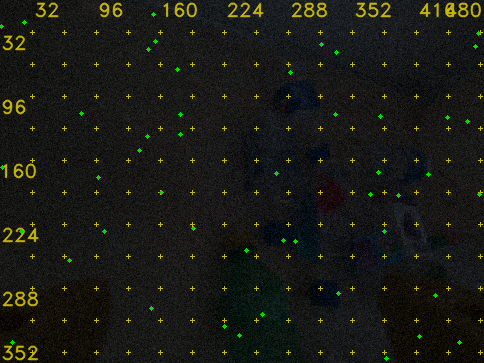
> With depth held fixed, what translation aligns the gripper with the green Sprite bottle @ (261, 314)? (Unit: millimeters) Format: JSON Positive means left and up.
{"left_mm": -17, "up_mm": -132}
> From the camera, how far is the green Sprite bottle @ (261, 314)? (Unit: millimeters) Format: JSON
{"estimate_mm": 240}
